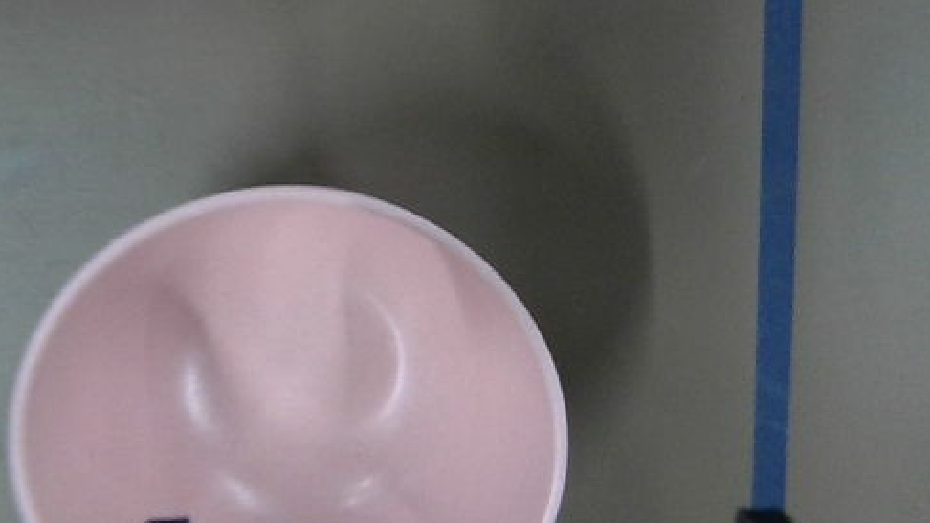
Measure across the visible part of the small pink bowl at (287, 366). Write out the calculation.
Physical size ≈ 11.9 cm
Edges: (10, 429), (565, 429)
Apparent size = 565 − 10 = 555 px
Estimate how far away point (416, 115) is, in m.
0.224
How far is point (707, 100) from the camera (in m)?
0.224
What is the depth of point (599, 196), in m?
0.229
